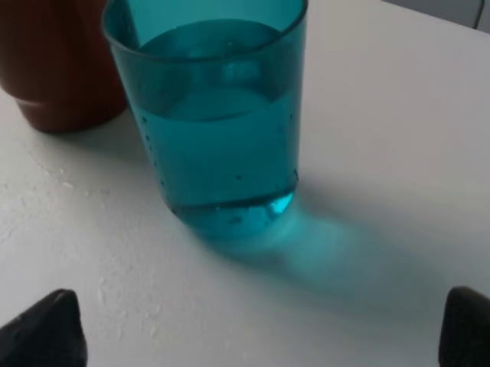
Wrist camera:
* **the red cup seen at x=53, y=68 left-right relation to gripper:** left
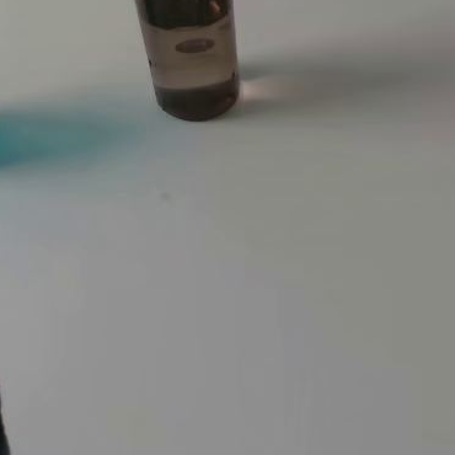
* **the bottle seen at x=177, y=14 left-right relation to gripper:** left
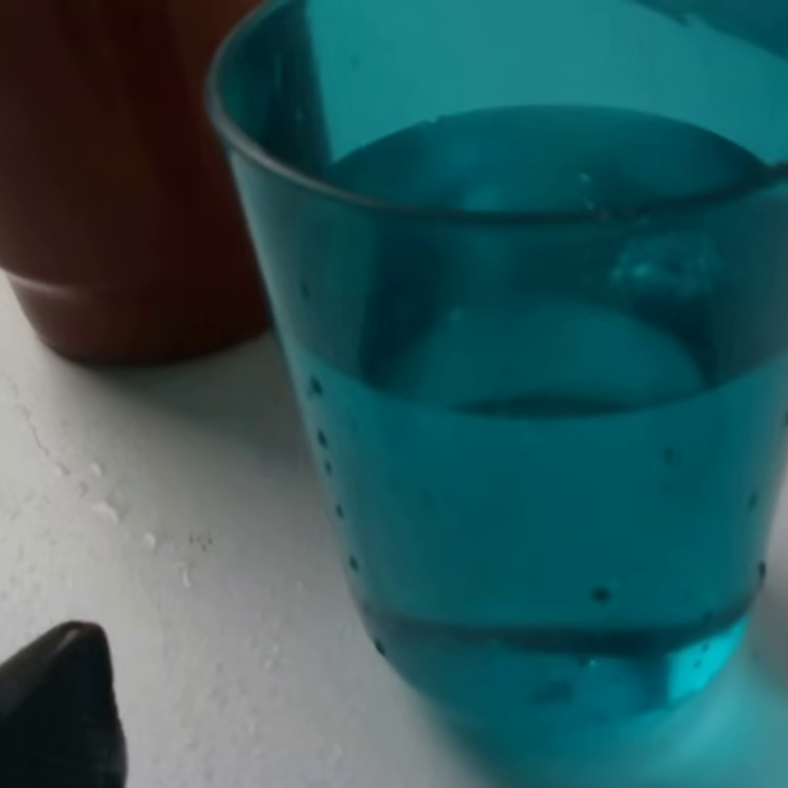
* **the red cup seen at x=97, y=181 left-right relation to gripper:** left
